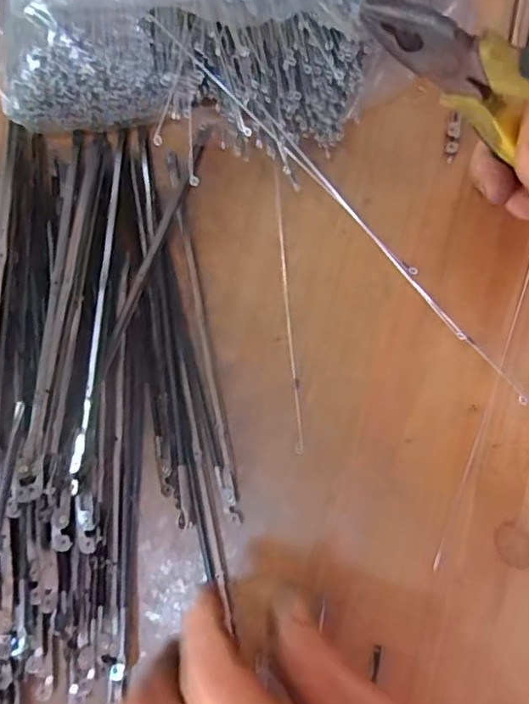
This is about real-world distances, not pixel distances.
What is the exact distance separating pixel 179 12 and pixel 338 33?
2.81 inches

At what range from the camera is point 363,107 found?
0.299 m

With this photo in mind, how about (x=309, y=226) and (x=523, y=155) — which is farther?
(x=309, y=226)

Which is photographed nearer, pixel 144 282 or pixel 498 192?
pixel 498 192

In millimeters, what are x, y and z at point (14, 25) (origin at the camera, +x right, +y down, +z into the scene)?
(-111, -148, 273)

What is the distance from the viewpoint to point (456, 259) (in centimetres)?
28.2

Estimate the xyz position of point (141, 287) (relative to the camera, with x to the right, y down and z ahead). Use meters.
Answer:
(-0.059, -0.032, 0.293)

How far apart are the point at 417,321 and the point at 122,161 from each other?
17.4 centimetres

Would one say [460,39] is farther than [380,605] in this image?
No

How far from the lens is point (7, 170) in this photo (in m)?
0.307

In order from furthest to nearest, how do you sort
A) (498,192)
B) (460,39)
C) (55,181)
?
(55,181)
(498,192)
(460,39)

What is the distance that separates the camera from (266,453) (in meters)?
0.274

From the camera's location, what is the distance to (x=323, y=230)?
0.293 metres

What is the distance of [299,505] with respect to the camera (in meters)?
0.268

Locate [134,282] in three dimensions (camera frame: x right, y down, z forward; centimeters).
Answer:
(-6.2, -3.4, 29.3)

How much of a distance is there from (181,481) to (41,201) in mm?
158

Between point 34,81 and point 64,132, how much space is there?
4.7 cm

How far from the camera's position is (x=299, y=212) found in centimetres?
29.5

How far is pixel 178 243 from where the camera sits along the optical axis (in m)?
0.299

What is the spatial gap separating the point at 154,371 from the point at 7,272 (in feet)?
0.270

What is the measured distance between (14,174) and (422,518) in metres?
0.263

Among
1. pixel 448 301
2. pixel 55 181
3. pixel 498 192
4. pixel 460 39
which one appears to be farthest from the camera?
pixel 55 181

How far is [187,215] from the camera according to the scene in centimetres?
30.2
